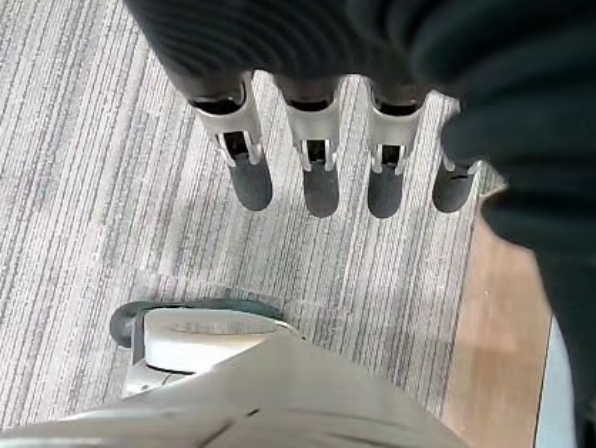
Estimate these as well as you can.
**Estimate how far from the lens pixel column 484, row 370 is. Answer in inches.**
Around 19.2 in.

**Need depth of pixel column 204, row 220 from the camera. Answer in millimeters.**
529 mm, roughly.

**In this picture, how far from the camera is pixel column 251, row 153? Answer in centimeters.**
Looks like 15.7 cm.

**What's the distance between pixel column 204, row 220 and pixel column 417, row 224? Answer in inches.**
Best guess: 10.2 in.

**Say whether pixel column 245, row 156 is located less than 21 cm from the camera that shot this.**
yes

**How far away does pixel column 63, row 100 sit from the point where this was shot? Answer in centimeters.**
It's 55.3 cm away.

